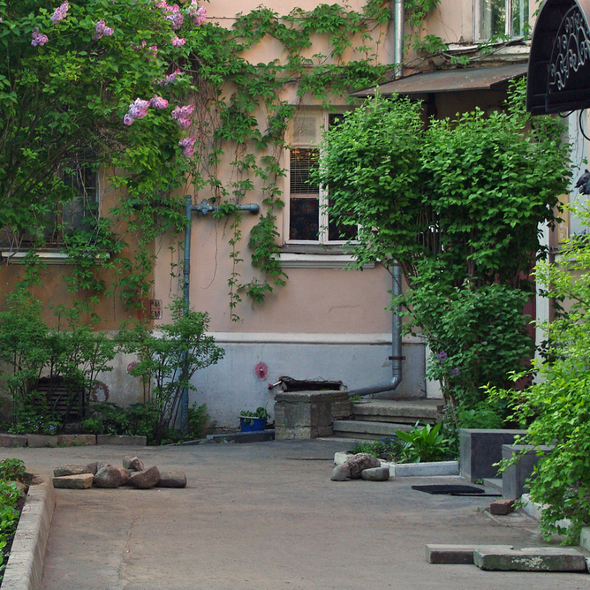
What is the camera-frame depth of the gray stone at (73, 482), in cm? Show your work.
Edges: (52, 484), (93, 479)
Actual size across the line of sight ≈ 34.1 cm
Size in the image = sqrt((93 - 52)^2 + (484 - 479)^2) = 41 px
Focal length ≈ 1210 px
Distance = focal length * actual size / size in the image = 1210 * 34.1 / 41 = 1006.4 cm
